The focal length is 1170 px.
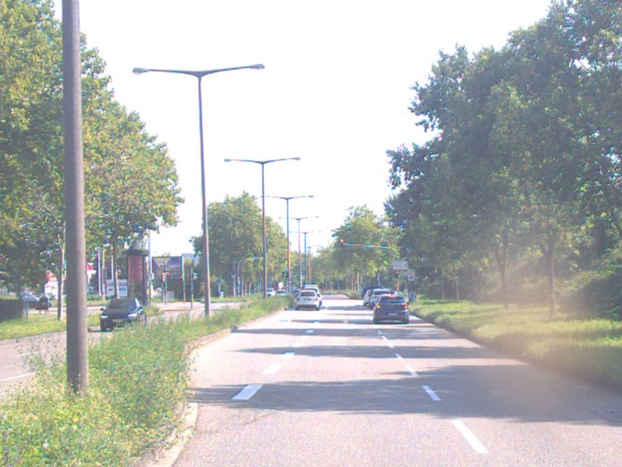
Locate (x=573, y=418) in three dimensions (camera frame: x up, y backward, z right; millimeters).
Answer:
(-2216, -14477, 3289)

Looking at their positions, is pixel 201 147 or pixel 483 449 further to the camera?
pixel 201 147

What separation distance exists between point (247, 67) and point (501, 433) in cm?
3610

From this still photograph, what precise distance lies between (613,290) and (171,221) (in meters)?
36.3

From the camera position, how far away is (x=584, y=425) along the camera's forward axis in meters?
13.6

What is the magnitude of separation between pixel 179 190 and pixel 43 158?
29.2m

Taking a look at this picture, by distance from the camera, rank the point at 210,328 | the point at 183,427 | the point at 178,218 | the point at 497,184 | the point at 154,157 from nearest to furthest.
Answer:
the point at 183,427
the point at 210,328
the point at 497,184
the point at 154,157
the point at 178,218

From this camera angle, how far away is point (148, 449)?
987 cm

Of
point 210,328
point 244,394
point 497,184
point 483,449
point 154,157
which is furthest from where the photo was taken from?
point 154,157

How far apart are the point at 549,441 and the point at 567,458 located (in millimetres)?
965

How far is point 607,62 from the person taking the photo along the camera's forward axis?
107ft

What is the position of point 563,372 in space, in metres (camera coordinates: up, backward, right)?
(-2.69, -23.46, 5.13)

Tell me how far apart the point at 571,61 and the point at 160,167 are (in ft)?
139

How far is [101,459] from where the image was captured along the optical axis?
8.70m

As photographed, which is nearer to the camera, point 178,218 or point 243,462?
point 243,462

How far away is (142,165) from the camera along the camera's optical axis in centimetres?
7305

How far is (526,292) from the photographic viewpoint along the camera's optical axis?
69546 millimetres

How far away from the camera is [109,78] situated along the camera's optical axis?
4525cm

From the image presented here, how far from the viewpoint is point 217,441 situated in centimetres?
1210

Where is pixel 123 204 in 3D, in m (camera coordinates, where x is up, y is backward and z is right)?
(1.45, -63.42, -9.97)

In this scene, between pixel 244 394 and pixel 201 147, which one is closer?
pixel 244 394

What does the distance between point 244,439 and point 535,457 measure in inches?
124

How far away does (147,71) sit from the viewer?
47.6 metres
